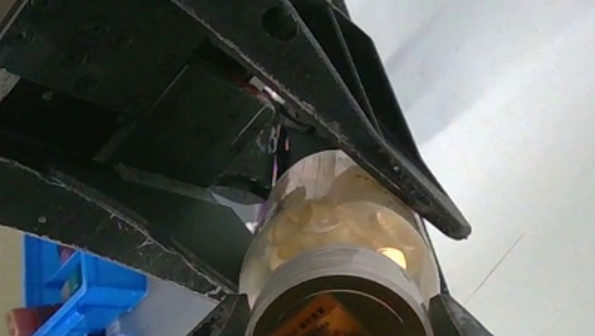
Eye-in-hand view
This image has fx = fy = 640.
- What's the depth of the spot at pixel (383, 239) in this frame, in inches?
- That's 5.6 inches.
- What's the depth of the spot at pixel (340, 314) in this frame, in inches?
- That's 5.0 inches.
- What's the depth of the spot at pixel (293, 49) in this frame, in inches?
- That's 6.2 inches.
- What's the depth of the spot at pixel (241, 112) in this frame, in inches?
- That's 8.2 inches.
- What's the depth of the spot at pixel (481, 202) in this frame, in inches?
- That's 18.0 inches.
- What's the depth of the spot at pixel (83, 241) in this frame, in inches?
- That's 7.0 inches.
